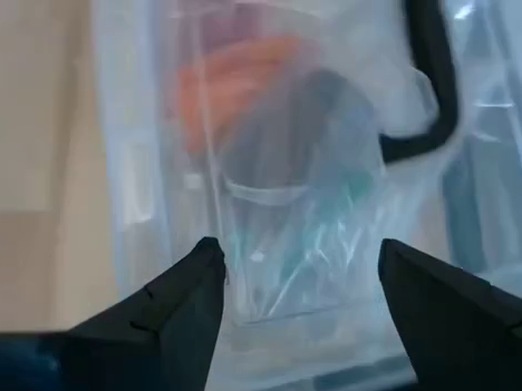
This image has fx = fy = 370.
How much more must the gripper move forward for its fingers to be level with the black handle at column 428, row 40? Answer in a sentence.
The approach depth from the fingertips to the black handle at column 428, row 40 is about 0.230 metres.
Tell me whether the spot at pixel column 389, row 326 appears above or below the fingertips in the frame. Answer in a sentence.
In the frame, the spot at pixel column 389, row 326 is below the fingertips.
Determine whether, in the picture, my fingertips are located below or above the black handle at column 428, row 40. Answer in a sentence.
In the picture, the fingertips are below the black handle at column 428, row 40.
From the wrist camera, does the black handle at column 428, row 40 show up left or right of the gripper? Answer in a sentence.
With respect to the fingers, the black handle at column 428, row 40 is located on the right.
